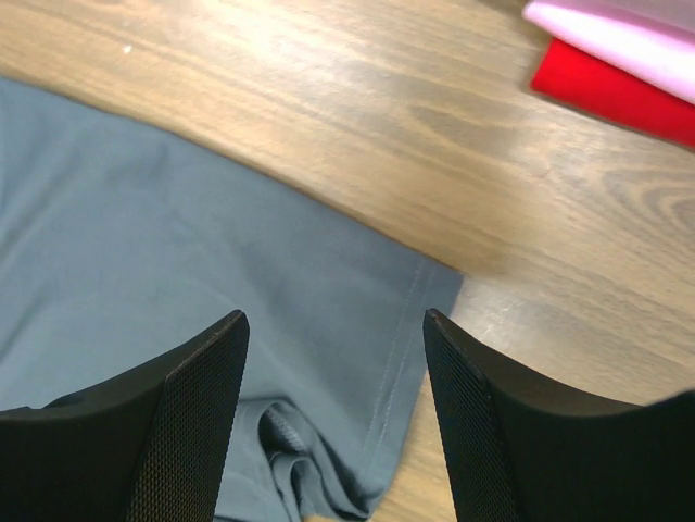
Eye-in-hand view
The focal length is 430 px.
**can u tell if the grey cloth at pixel (138, 234) is left or right of gripper
Use a full sentence.**
To bring the tool in line with the grey cloth at pixel (138, 234), nudge it left.

**How far does the TCP still need to travel forward to reach the level of the grey cloth at pixel (138, 234)? Report lengths in millimetres. Use a full sentence.**
Along the gripper's pointing direction, the grey cloth at pixel (138, 234) lies ahead of the fingertips by 82 mm.

